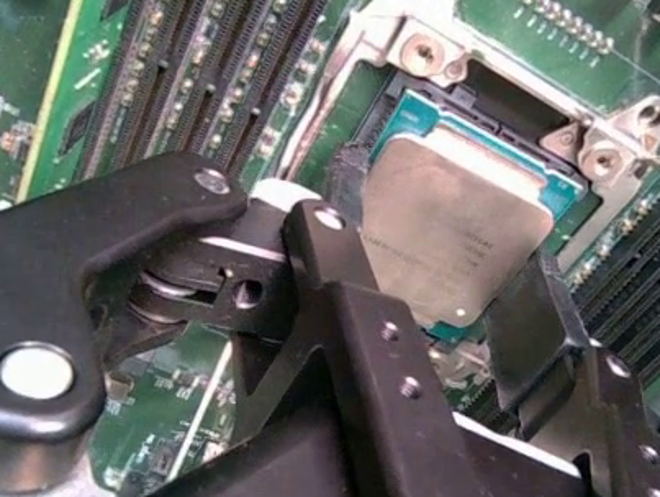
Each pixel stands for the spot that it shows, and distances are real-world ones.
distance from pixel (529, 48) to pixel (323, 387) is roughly 8.5 centimetres
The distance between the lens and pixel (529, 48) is 13.1 centimetres.
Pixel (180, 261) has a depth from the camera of 10.4 centimetres.
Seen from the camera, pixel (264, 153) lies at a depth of 14.8 centimetres.
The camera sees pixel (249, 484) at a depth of 6.4 centimetres.
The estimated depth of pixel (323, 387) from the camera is 8.8 centimetres.
